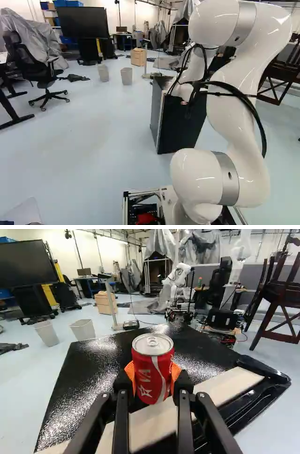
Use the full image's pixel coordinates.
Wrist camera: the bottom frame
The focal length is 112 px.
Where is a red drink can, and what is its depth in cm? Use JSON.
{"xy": [149, 385], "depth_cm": 15.8}
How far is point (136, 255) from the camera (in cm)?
755.2
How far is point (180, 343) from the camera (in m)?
0.382
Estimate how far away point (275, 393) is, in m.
0.229
